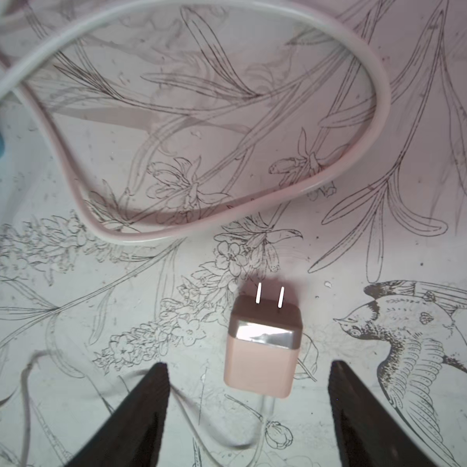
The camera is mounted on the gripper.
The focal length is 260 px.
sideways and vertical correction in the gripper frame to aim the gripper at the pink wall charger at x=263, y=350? Right by 7 millimeters; down by 32 millimeters.
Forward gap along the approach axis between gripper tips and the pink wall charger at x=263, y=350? ~39 millimeters.
